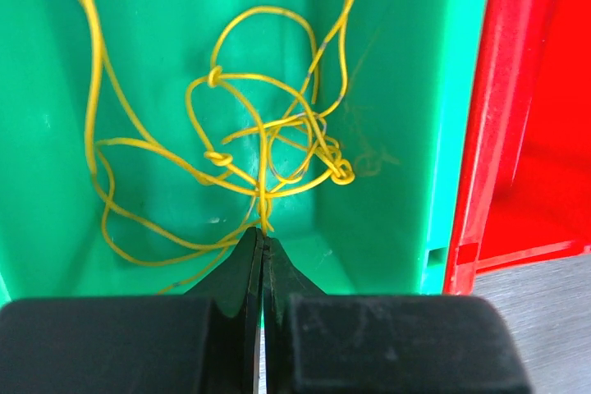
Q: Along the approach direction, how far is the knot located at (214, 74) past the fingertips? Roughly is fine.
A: about 2 inches
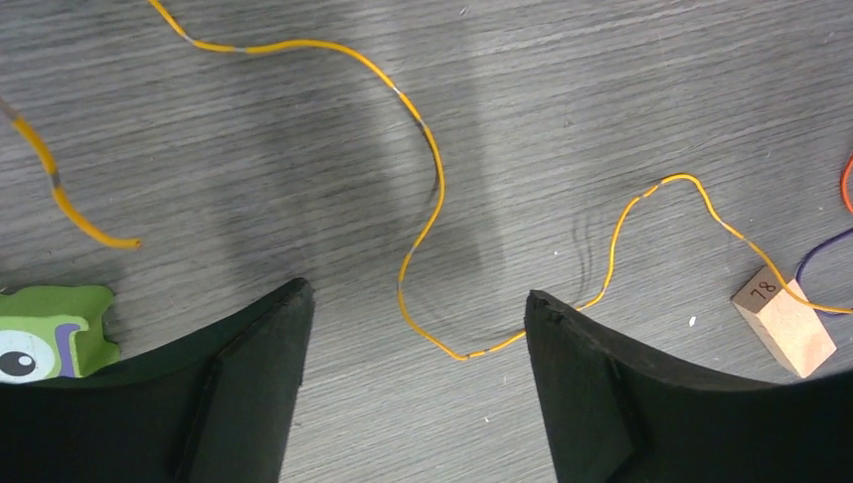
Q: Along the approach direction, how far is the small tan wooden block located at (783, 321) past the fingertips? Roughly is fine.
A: about 1 inch
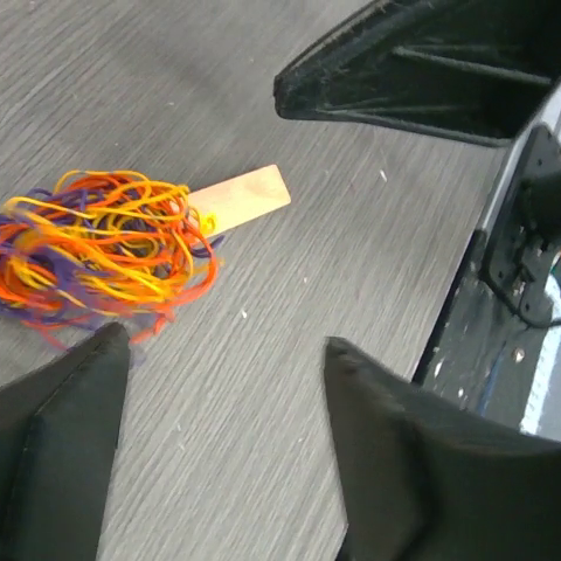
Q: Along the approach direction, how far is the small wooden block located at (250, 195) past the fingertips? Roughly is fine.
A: about 5 inches
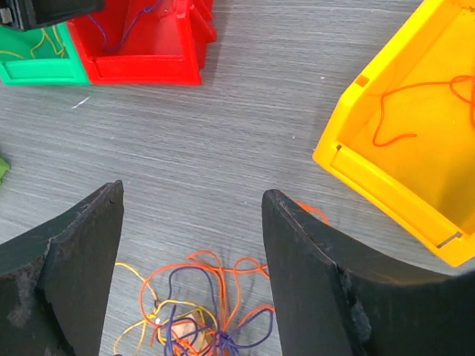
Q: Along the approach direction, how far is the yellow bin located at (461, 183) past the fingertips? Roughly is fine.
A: about 3 inches
